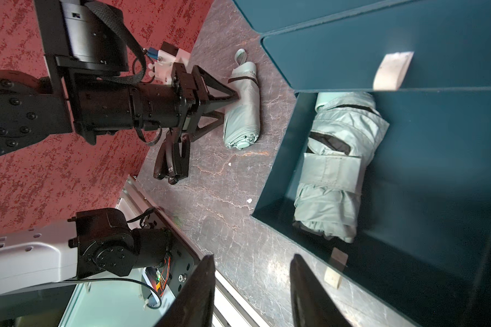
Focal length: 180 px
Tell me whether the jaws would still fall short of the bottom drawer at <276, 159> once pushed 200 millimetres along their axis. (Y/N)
N
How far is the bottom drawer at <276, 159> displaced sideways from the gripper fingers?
right 3.1 centimetres
